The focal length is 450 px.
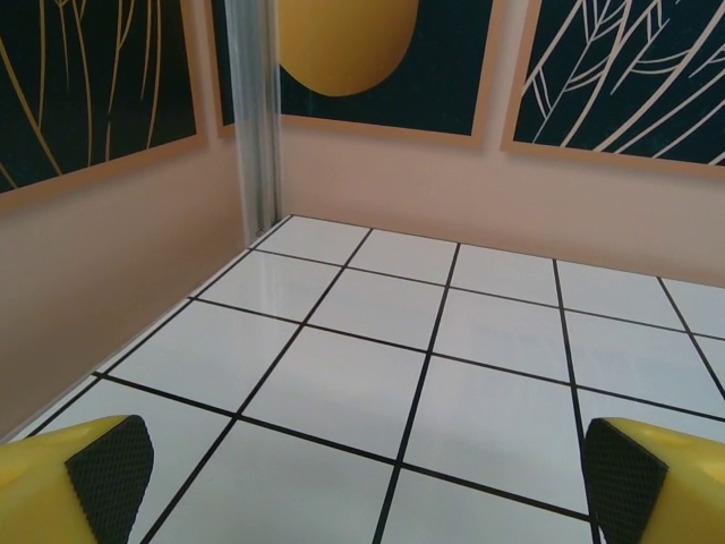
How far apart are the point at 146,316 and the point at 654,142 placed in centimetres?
48.1

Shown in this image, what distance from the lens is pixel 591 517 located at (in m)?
0.221

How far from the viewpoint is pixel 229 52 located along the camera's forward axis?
1.457ft

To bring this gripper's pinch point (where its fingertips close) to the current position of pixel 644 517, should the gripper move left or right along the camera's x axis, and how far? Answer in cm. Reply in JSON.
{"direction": "right", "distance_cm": 4.7}

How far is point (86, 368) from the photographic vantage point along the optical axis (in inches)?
12.75

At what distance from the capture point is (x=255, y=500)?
222 mm

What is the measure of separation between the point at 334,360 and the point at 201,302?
13.4 centimetres

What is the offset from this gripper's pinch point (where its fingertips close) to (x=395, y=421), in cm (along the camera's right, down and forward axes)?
(2.0, 5.4, 17.7)

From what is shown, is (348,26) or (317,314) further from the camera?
(348,26)

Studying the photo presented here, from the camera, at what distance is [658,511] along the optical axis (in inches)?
2.82

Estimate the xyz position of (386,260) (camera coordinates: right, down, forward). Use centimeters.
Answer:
(2.7, -1.5, 45.5)

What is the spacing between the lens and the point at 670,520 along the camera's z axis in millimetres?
69

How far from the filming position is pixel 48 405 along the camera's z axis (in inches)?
11.63

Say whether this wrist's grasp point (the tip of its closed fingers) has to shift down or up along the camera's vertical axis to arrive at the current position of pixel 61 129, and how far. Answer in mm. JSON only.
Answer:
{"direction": "up", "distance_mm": 132}

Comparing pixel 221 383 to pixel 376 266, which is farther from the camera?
pixel 376 266

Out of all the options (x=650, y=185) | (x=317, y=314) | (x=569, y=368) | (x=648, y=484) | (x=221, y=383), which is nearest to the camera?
(x=648, y=484)

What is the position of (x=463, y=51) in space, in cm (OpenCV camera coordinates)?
(9.8, -21.2, 42.4)

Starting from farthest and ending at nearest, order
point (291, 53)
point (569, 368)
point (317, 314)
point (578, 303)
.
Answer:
point (291, 53) → point (578, 303) → point (317, 314) → point (569, 368)

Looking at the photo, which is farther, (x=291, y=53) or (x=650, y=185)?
(x=291, y=53)

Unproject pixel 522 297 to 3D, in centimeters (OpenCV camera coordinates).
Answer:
(14.6, 2.0, 40.2)

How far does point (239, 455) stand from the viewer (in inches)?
9.64

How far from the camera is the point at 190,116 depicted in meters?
0.418

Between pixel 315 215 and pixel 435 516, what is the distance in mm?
394

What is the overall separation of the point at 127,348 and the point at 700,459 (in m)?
0.332

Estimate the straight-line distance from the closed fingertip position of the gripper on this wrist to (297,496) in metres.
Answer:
0.155

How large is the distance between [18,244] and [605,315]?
44.0 cm

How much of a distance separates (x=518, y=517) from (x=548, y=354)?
0.143 meters
